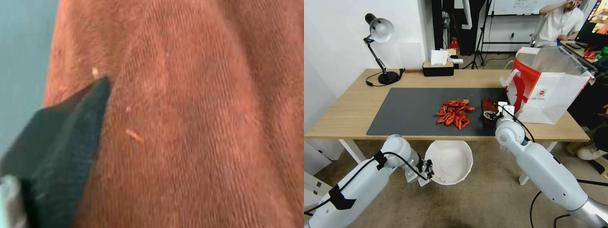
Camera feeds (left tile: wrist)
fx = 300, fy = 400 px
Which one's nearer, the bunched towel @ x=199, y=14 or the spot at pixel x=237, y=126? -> The spot at pixel x=237, y=126 sits closer.
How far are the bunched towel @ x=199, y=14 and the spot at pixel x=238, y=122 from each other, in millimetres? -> I'd say 44 mm.
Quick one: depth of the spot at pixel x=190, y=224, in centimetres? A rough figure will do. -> Close to 10 cm.
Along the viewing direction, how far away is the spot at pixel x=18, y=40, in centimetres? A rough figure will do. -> Depth: 16 cm.
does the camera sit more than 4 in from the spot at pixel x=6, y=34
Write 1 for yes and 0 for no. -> 1
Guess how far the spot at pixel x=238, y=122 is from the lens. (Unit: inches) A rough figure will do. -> Roughly 4 in from the viewpoint.
